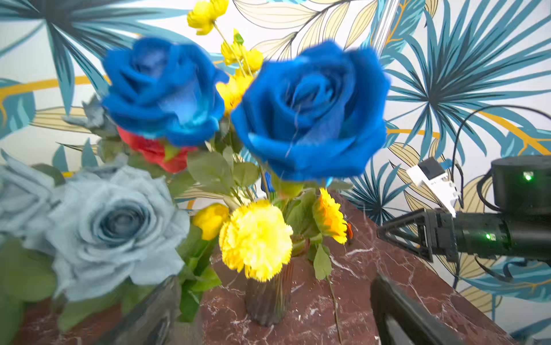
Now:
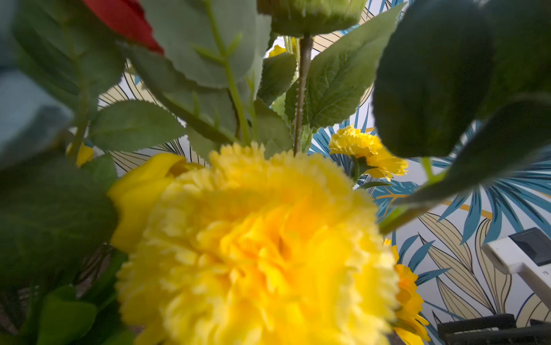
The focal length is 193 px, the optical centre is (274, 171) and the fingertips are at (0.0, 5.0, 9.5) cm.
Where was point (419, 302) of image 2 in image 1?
[335, 222]
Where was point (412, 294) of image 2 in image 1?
[331, 220]
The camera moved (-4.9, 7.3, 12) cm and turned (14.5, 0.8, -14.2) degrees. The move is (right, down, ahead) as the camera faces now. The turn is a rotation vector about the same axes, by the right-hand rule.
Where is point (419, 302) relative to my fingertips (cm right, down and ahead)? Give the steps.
In image 1: (335, 222)
Lens distortion: small
With the camera's turn undone = (335, 222) rotated by (-14.5, -0.8, 14.2) degrees = (317, 294)
Shift in x = 317 − 419 = -102 px
Pixels from centre = 317 − 274 = 43 px
Depth = (focal length × move right − pixels from centre × move ahead) / shift = (193 × (-4.9) − 43 × 12) / (-102) = (-945.7 − 516) / (-102) = -1461.7 / (-102) = 14.3 cm
Right of the camera ≈ 10.7 cm
Down from the camera ≈ 9.0 cm
Offset = (right, down, depth) − fingertips = (10.7, 9.0, 14.3) − (0.0, 5.0, 9.5) = (10.7, 4.0, 4.8) cm
Would the fingertips close on that exact spot? no
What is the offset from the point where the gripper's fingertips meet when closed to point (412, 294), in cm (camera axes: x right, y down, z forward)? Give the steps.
In image 1: (331, 220)
Lens distortion: small
With the camera's turn undone = (331, 220) rotated by (-14.5, -0.8, 14.2) degrees = (313, 290)
Shift in x = 313 − 412 = -99 px
Pixels from centre = 313 − 274 = 39 px
Depth = (focal length × move right − pixels from centre × move ahead) / shift = (193 × (-4.9) − 39 × 12) / (-99) = (-945.7 − 468) / (-99) = -1413.7 / (-99) = 14.3 cm
Right of the camera ≈ 10.2 cm
Down from the camera ≈ 8.6 cm
Offset = (right, down, depth) − fingertips = (10.2, 8.6, 14.3) − (0.0, 5.0, 9.5) = (10.2, 3.6, 4.8) cm
Would the fingertips close on that exact spot? no
